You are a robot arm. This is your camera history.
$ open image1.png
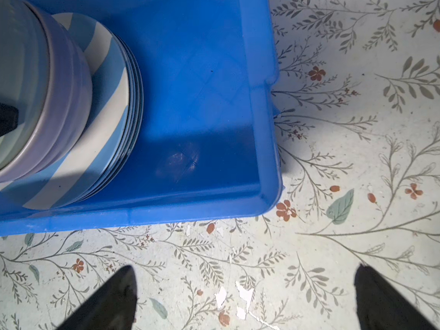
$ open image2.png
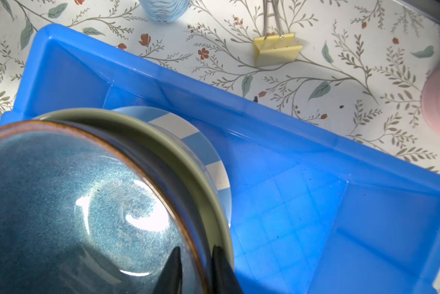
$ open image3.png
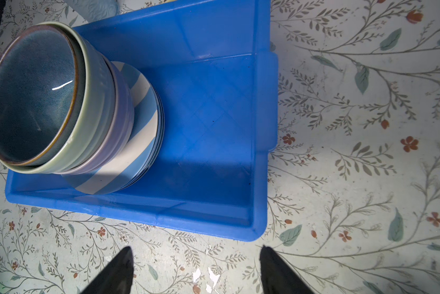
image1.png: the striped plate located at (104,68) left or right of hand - Left.
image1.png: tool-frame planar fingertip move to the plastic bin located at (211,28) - Left: 36 millimeters and up: 56 millimeters.
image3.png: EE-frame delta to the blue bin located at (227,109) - Right: 49 millimeters, up: 22 millimeters and forward: 211 millimeters.
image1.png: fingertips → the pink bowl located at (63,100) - 204 millimeters.
